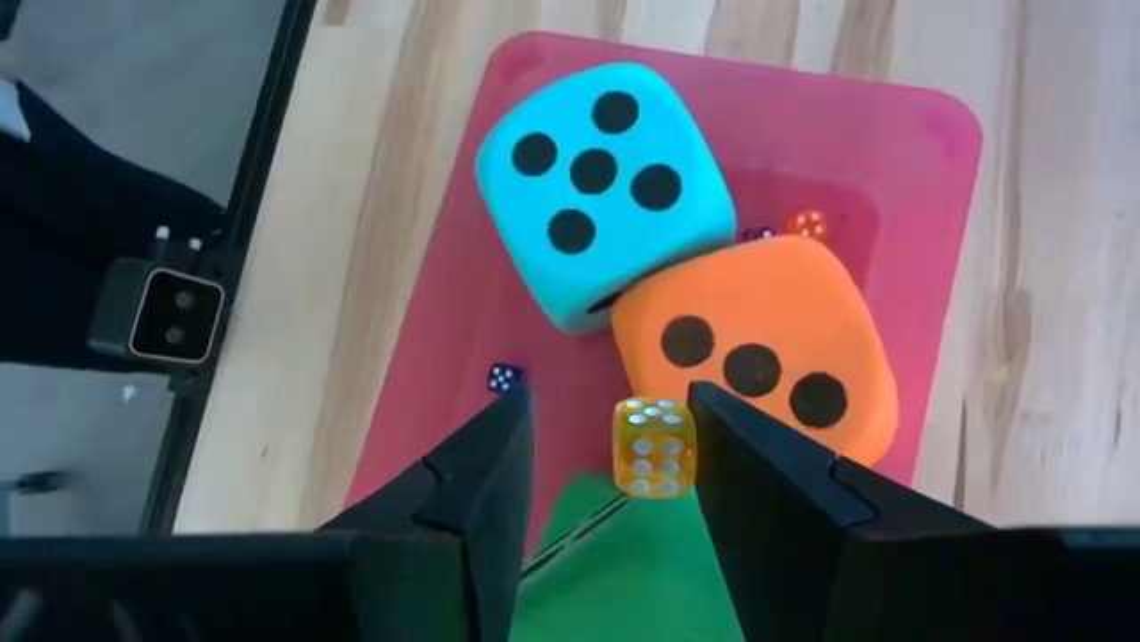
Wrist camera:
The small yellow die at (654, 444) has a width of 14 millimetres.
